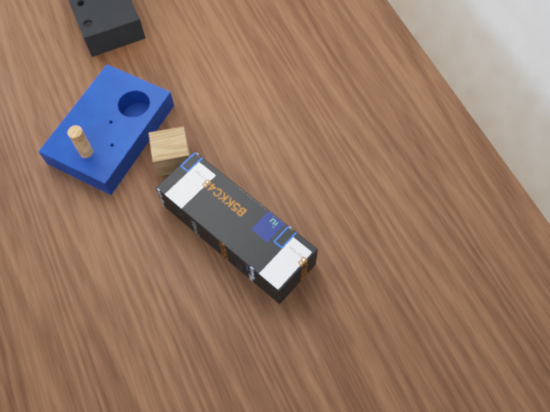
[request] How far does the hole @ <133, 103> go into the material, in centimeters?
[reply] 2.6
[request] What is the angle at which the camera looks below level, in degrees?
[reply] 64
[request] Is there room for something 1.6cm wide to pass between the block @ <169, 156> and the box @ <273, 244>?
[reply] No.
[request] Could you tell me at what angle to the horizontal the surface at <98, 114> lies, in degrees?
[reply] 0
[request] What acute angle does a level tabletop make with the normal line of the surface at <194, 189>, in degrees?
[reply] 90
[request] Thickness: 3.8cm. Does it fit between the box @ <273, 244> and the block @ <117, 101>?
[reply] Yes.
